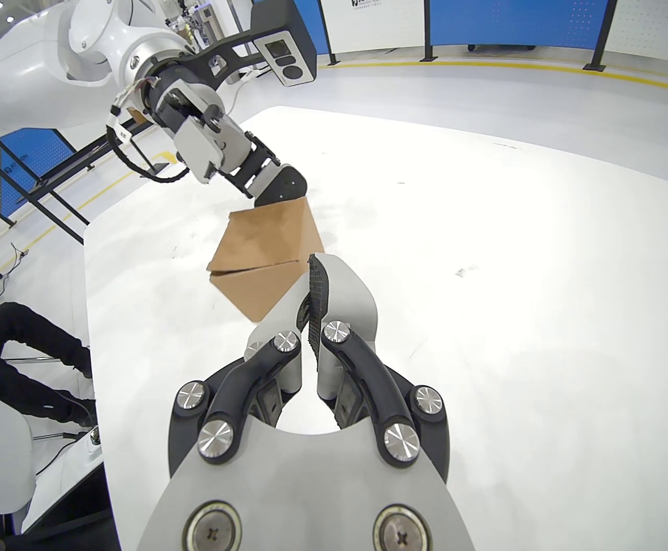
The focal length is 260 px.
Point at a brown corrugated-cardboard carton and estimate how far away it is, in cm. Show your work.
Pixel: (265, 247)
Endpoints: (222, 292), (306, 200)
Apparent size = √((306 − 222)² + (292 − 200)²) = 125 px
Physical size ≈ 10.8 cm
Depth = focal length × physical size ÷ apparent size = 260 × 10.8 ÷ 125 = 22.5 cm
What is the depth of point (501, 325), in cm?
19.0
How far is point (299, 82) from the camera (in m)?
0.231
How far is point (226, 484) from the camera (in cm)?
5.2
